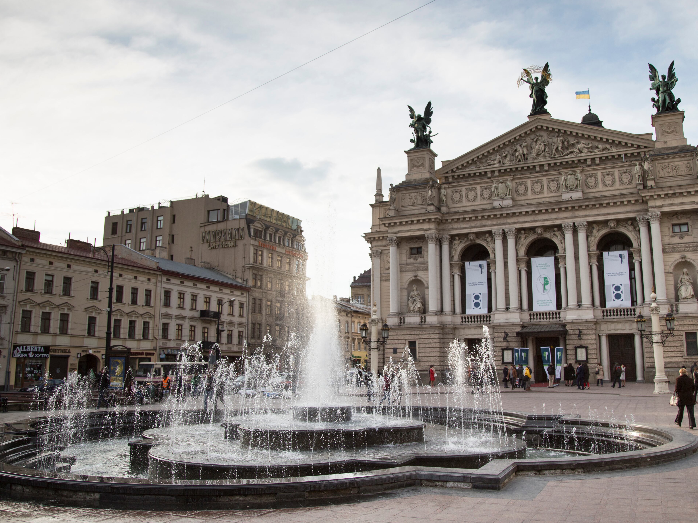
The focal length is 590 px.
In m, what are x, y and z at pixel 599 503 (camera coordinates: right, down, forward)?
(3.15, 3.05, 7.28)

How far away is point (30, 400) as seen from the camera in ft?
92.0

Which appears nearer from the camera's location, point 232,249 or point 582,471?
point 582,471

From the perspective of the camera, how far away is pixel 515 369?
4055cm

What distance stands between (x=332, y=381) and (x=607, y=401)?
12.1 metres

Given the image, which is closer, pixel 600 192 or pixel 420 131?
pixel 600 192

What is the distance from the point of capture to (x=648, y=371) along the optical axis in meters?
38.9

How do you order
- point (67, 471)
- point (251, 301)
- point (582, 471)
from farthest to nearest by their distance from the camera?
point (251, 301) → point (67, 471) → point (582, 471)

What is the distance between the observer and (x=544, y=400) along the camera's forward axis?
87.9 feet

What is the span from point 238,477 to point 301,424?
568 cm

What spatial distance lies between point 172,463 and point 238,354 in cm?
5338

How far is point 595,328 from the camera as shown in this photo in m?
42.0

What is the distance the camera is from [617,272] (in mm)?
42545

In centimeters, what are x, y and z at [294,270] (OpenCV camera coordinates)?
(-704, 113, 7593)

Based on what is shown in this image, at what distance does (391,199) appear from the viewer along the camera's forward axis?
50.7 meters

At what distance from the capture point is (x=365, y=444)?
1322cm

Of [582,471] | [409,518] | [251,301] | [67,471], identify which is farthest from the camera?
[251,301]

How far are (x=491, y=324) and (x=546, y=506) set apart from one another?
130ft

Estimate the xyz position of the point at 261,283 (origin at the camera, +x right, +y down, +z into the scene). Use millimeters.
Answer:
(-10234, 2601, 69014)

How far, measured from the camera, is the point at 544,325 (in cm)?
4362

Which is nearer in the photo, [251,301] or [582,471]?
[582,471]

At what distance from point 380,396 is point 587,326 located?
67.6 ft

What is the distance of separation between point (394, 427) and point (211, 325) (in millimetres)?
46719
